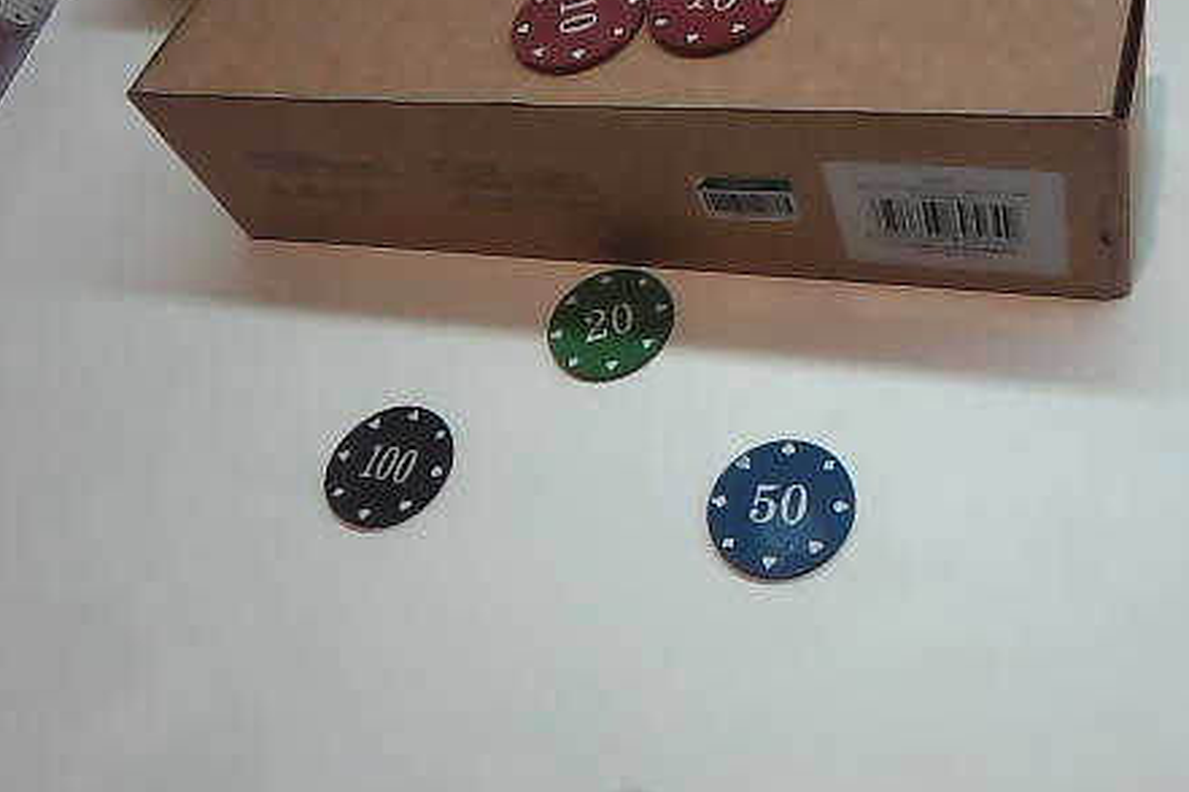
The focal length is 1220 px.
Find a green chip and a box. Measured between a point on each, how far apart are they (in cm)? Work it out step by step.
Green chip: at (610, 324), depth ≈ 36.0 cm
Box: at (928, 122), depth ≈ 28.9 cm
Gap across the image ≈ 9.5 cm
Depth gap = 36.0 - 28.9 = 7.1 cm
Total distance = sqrt(gap across the image^2 + depth gap^2) = sqrt(9.5^2 + 7.1^2) = 11.9 cm
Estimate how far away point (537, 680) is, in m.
0.30
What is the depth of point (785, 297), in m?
0.35
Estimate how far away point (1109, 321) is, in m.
0.32
